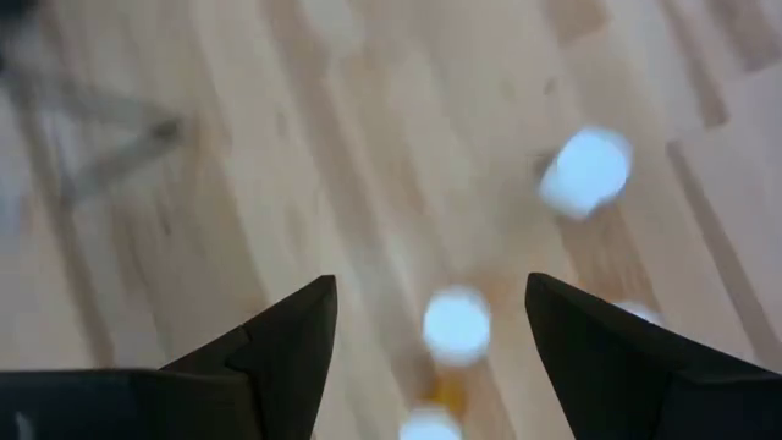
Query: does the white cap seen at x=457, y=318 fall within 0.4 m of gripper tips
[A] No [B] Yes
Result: B
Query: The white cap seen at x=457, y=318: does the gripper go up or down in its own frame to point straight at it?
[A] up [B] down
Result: B
